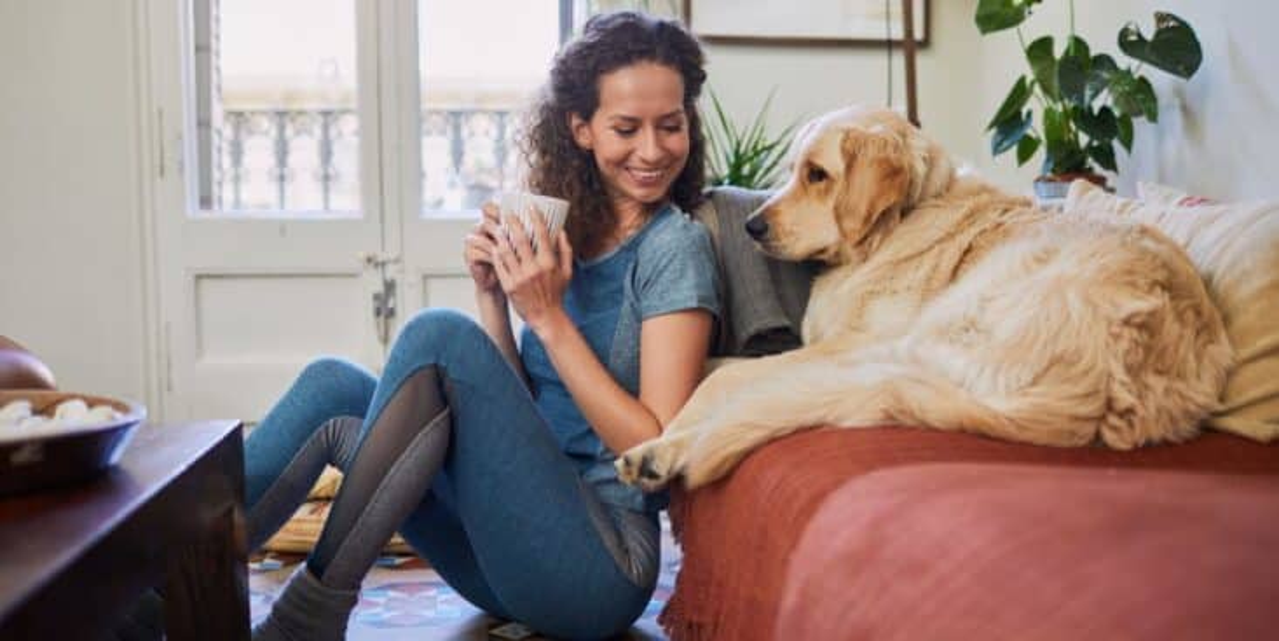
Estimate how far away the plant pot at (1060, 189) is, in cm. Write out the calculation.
Edge pixels: (1033, 193), (1112, 188)
Actual size: about 16.7 cm
Apparent size = sqrt((1112 - 1033)^2 + (193 - 188)^2) = 79 px
Focal length: about 1110 px
Depth = focal length * actual size / apparent size = 1110 * 16.7 / 79 = 234.6 cm
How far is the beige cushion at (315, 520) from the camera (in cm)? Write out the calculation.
Edge pixels: (262, 549), (412, 549)
Actual size: about 30.3 cm
Apparent size = 412 - 262 = 150 px
Depth = focal length * actual size / apparent size = 1110 * 30.3 / 150 = 224.2 cm
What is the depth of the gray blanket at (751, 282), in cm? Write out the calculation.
Edge pixels: (751, 188), (773, 354)
Actual size: about 23.9 cm
Apparent size = sqrt((773 - 751)^2 + (354 - 188)^2) = 167 px
Depth = focal length * actual size / apparent size = 1110 * 23.9 / 167 = 158.9 cm
